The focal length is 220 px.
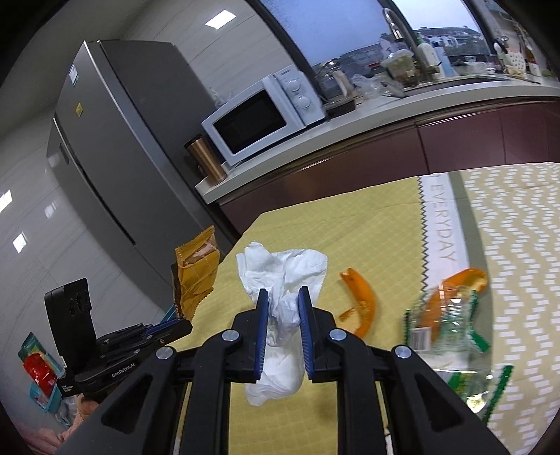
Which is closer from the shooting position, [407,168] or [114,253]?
[407,168]

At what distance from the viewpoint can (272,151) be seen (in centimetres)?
73.1

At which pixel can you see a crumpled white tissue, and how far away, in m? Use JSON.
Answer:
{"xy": [282, 273], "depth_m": 0.131}

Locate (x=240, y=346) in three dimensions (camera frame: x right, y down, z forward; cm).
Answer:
(-1.5, 3.9, 7.3)

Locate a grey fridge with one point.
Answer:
(105, 140)

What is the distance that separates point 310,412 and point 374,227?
0.236 metres

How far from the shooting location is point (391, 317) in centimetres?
17.2

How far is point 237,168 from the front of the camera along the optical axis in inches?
31.99

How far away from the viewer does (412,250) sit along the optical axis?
21.3 centimetres

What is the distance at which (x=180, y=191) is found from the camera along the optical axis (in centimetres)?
69.9

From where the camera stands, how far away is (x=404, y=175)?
0.552 metres

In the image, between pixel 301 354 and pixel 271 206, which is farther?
pixel 271 206

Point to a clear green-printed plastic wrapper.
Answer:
[448, 326]

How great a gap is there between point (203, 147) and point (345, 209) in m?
0.611

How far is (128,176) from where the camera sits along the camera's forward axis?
0.660 metres

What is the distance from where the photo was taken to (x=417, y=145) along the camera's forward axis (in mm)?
483

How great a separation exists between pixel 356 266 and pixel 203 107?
43.61 inches

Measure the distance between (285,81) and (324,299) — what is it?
0.754m

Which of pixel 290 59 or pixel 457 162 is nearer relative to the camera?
pixel 457 162

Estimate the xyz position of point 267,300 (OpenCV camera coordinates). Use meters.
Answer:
(-0.007, 0.031, 0.110)
